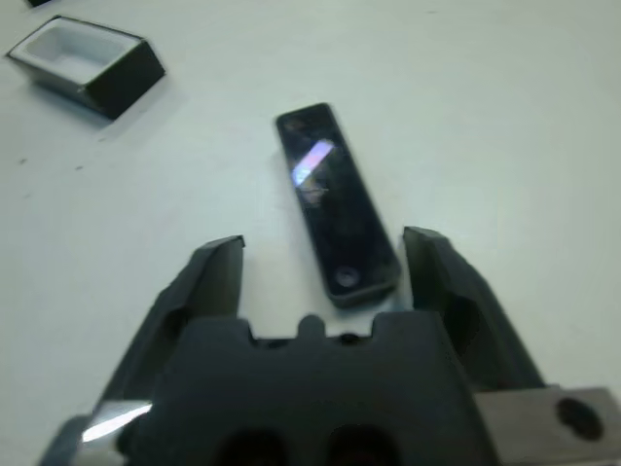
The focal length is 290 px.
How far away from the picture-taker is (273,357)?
2.08 inches

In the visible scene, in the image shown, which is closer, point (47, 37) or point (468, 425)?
point (468, 425)

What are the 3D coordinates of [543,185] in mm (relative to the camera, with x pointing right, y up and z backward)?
(96, 20, -117)

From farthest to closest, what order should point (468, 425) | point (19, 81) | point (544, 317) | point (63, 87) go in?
1. point (19, 81)
2. point (63, 87)
3. point (544, 317)
4. point (468, 425)

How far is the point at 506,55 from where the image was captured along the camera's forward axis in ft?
0.516

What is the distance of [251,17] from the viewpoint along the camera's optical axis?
0.208 metres

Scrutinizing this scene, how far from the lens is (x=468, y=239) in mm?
110

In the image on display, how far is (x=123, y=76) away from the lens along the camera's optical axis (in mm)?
169

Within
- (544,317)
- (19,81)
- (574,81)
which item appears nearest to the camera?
(544,317)

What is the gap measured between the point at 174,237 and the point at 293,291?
6.0 centimetres

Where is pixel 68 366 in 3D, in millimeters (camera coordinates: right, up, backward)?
(-92, -51, -109)

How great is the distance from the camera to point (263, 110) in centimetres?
16.1

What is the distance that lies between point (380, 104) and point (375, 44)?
5.2cm

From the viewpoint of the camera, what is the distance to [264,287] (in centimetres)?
11.3

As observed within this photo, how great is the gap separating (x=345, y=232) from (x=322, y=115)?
59mm

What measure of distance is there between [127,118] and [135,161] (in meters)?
0.037

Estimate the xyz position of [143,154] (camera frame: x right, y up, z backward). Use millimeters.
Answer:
(-88, 41, -158)

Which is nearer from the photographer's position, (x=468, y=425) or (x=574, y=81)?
(x=468, y=425)

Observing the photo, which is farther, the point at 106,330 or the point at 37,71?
the point at 37,71

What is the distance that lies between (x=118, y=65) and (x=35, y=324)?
0.453 ft

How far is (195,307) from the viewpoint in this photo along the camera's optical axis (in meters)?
0.075

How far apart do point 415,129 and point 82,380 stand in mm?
174

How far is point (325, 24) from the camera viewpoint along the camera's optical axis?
0.192 meters
